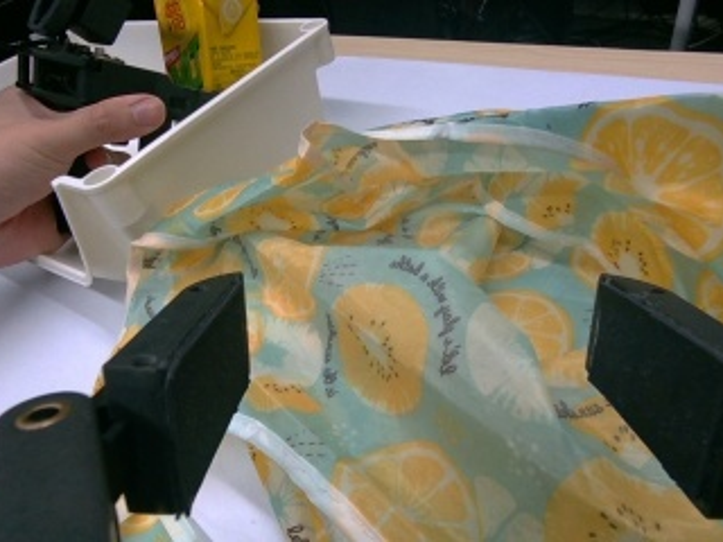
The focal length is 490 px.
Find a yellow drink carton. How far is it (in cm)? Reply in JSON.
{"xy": [206, 28], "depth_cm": 31.2}
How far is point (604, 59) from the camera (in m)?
0.41
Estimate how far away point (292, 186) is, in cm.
23.1
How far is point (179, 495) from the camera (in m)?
0.07
